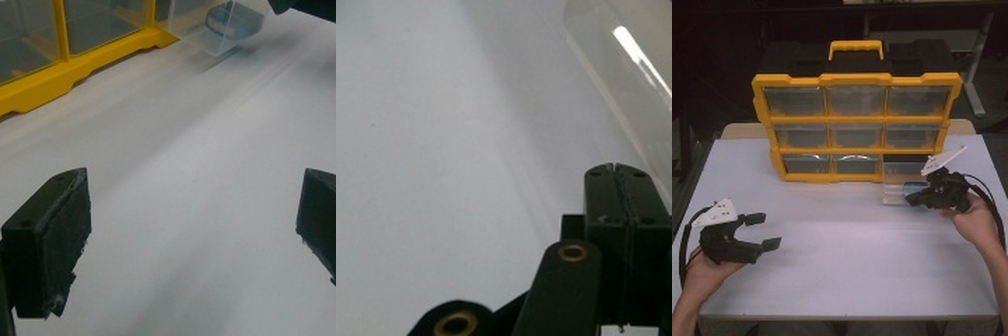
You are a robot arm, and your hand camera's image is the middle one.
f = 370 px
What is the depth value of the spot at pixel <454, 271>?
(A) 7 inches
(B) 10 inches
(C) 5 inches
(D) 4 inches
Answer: (A) 7 inches
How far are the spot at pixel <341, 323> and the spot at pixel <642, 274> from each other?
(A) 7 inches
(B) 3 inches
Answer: (A) 7 inches
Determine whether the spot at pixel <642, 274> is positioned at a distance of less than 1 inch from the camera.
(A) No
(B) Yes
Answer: (A) No
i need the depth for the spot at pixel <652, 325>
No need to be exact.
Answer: 3 inches
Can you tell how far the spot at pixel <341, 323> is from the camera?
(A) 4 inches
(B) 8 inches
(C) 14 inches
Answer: (B) 8 inches
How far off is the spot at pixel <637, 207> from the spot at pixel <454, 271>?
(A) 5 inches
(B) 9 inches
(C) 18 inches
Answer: (A) 5 inches
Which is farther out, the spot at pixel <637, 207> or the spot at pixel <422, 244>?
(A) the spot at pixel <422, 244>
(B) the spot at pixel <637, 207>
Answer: (A) the spot at pixel <422, 244>
